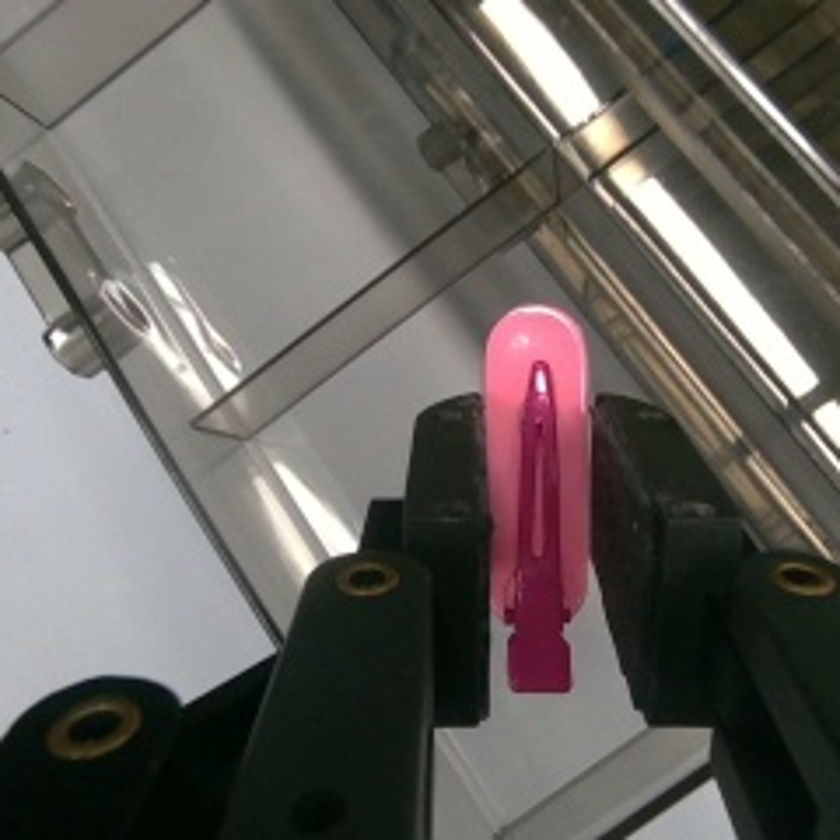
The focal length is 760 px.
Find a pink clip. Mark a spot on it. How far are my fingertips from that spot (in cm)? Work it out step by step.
Where the fingertips would meet: pixel (537, 478), depth: about 11.2 cm
Pink clip: pixel (533, 355), depth: about 9.5 cm
Ahead = object depth - fingertip depth = 9.5 - 11.2 = -1.7 cm
Right of the fingertips: about -0.2 cm
Down from the fingertips: about -1.7 cm
Straight-line distance = sqrt(ahead^2 + right^2 + down^2) = sqrt((-1.7)^2 + (-0.2)^2 + (-1.7)^2) = 2.4 cm
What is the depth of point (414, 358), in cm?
19.4
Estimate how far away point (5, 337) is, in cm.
21.1
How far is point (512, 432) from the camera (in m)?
0.096
